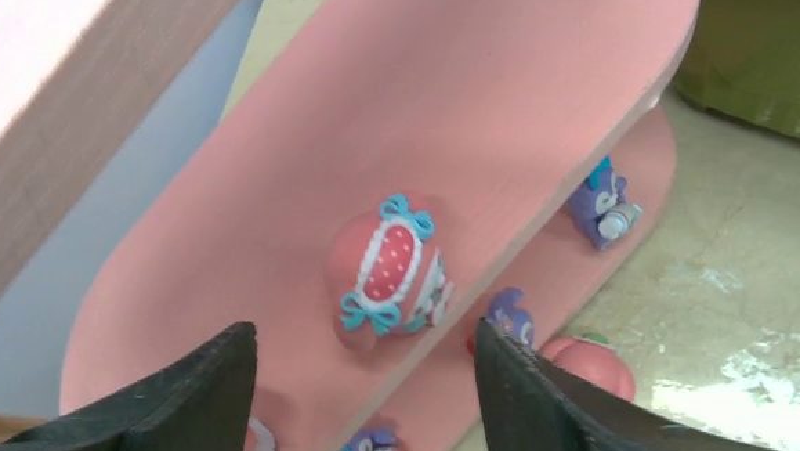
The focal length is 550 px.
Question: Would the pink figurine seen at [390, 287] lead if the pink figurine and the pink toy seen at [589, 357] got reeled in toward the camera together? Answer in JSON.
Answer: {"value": "yes"}

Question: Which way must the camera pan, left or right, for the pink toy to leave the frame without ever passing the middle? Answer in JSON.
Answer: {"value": "left"}

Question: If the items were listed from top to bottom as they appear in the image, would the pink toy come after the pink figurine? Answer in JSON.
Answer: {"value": "yes"}

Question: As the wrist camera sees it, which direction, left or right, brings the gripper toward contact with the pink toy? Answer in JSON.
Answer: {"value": "right"}

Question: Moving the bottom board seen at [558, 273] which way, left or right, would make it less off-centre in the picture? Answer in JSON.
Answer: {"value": "left"}

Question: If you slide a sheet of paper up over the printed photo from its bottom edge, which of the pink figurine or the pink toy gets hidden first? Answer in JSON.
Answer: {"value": "the pink toy"}

